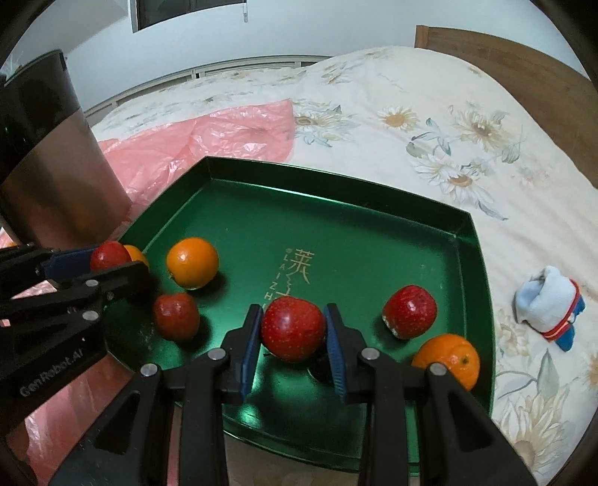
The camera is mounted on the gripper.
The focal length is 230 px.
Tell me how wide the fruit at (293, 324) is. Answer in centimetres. Best guess: 2.9 centimetres.
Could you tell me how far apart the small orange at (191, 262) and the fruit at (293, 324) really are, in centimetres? Close to 8.5 centimetres.
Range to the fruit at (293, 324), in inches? The fruit at (293, 324) sits about 3.7 inches away.
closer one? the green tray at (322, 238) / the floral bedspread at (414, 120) The green tray is the nearer one.
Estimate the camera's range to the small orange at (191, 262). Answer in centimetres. 14.1 centimetres, roughly.
